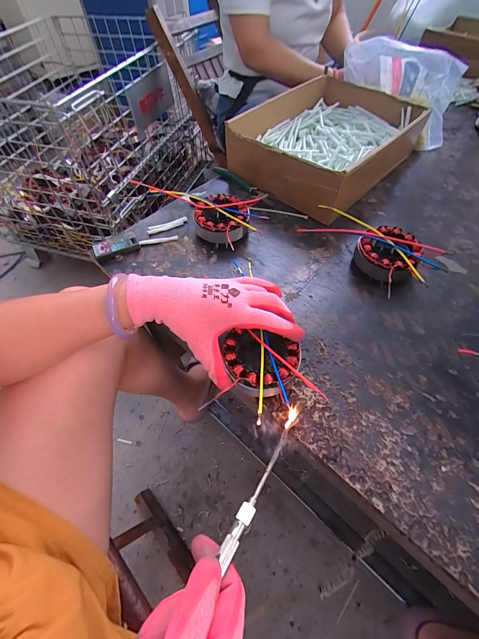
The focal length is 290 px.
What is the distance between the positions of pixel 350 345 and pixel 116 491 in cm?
74.5

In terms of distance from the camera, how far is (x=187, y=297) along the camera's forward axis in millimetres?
289

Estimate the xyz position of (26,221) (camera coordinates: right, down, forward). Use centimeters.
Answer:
(-77.4, -35.4, 105.5)

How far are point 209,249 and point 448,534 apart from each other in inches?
16.86

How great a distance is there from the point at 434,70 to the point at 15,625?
0.90 m

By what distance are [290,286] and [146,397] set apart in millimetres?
675

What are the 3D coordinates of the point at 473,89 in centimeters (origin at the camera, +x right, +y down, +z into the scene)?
(59.5, -58.4, 73.9)

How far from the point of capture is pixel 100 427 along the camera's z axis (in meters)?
0.37

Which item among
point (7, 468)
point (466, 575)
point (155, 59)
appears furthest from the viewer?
point (155, 59)

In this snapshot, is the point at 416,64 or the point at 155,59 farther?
the point at 155,59

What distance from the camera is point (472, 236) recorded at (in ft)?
1.57

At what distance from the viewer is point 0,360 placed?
0.930 ft

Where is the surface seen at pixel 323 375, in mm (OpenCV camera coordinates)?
(99, 66, 343)

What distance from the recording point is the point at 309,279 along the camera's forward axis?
0.43 m

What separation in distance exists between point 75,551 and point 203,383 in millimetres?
385

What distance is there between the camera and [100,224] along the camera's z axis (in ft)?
3.15

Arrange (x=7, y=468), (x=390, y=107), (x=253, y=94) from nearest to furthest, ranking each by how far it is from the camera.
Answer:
(x=7, y=468), (x=390, y=107), (x=253, y=94)

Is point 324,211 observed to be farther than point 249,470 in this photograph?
No

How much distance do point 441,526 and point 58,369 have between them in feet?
1.34

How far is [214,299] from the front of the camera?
0.29 metres

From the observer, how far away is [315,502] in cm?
60.9

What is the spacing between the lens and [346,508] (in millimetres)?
709

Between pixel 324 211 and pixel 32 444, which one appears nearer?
pixel 32 444
